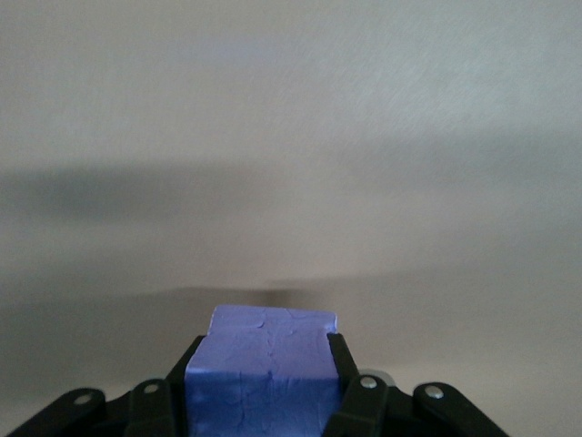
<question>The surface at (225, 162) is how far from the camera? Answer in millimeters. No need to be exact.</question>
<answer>About 196 mm.</answer>
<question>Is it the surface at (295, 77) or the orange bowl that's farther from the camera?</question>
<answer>This image doesn't seem to have an orange bowl in it.</answer>
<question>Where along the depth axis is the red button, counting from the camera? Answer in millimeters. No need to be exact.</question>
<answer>No red button in view, so I can't say.</answer>
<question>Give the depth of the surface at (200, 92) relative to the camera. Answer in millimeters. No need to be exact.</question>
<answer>Around 188 mm.</answer>
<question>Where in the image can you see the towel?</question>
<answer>The camera can't see the towel from here.</answer>
